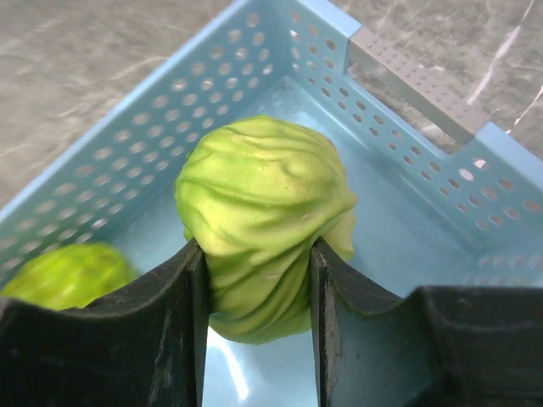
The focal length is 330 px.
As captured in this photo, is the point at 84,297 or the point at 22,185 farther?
the point at 22,185

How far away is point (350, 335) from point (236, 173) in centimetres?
6.9

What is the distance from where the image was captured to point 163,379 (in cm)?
7.5

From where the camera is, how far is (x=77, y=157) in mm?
176

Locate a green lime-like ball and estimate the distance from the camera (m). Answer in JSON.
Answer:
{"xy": [68, 275], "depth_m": 0.185}

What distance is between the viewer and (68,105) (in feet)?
0.942

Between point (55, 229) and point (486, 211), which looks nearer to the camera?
point (486, 211)

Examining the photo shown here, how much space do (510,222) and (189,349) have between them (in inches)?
6.48

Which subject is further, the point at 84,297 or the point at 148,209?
the point at 148,209

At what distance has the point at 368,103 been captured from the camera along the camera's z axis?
0.200 m

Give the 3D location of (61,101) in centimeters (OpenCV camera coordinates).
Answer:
(-18.9, -8.7, 28.9)

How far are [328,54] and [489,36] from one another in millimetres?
148

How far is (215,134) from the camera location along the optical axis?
0.135 meters

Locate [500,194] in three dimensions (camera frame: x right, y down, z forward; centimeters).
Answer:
(10.9, -0.3, 16.3)

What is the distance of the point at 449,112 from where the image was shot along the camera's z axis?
155mm

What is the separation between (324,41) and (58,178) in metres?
0.164

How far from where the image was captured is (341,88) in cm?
21.4

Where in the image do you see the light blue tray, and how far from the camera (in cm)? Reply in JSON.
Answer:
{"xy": [408, 160], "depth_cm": 21.5}

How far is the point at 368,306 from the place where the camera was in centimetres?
7.0
